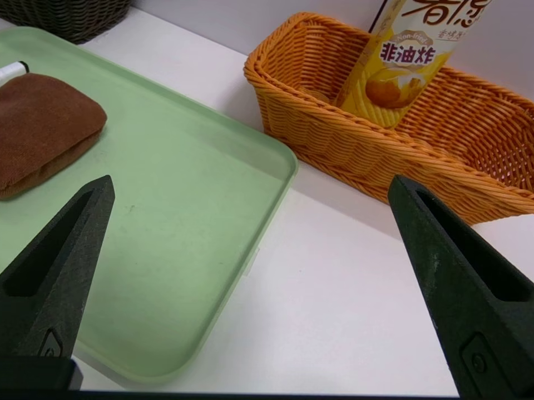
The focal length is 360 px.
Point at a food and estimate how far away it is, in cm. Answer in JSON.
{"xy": [422, 28], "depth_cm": 28.2}
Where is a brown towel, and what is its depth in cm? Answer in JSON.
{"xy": [29, 129], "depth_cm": 27.5}
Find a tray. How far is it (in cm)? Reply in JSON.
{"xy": [202, 173], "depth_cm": 34.8}
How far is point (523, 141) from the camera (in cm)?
36.7
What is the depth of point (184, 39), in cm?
51.4
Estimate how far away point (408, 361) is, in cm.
26.6
